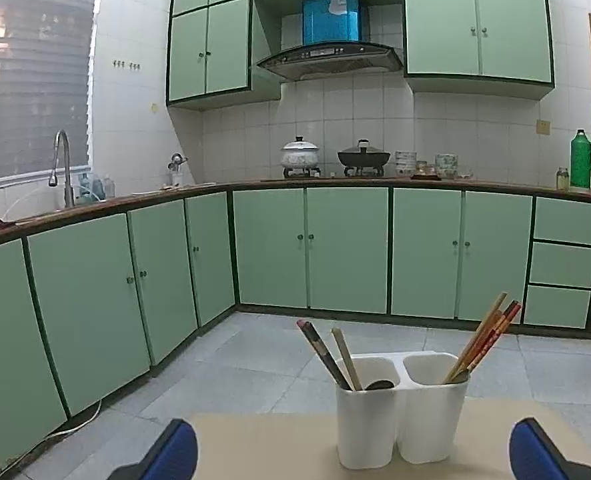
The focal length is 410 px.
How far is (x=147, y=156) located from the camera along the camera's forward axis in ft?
8.175

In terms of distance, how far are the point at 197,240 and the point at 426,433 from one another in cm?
186.2

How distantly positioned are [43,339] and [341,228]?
5.120ft

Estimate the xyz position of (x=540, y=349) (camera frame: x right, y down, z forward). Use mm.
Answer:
(1224, 513, 1733)

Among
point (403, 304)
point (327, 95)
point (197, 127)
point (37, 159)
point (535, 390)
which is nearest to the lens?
point (535, 390)

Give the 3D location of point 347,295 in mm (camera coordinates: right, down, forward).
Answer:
(289, 307, 2272)

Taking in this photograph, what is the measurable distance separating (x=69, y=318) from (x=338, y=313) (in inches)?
58.06

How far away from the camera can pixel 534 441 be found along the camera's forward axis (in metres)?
0.083

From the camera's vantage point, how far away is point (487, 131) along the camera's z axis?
231.3 cm

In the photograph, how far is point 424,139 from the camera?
8.115 feet

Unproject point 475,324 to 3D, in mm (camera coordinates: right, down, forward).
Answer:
(961, 434, 2011)

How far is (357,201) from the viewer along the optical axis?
215.2cm

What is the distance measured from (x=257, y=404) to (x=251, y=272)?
1.092 meters

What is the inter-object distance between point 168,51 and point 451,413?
9.371ft

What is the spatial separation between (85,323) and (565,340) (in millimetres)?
2293

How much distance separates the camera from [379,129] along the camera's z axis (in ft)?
8.449

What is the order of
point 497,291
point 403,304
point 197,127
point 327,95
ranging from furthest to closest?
point 197,127 → point 327,95 → point 403,304 → point 497,291

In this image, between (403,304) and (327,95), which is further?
(327,95)

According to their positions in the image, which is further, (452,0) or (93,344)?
(452,0)

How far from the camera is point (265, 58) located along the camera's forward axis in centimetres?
251.3

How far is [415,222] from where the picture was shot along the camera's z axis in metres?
2.047

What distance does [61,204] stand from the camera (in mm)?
1866

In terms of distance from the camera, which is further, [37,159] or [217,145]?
[217,145]
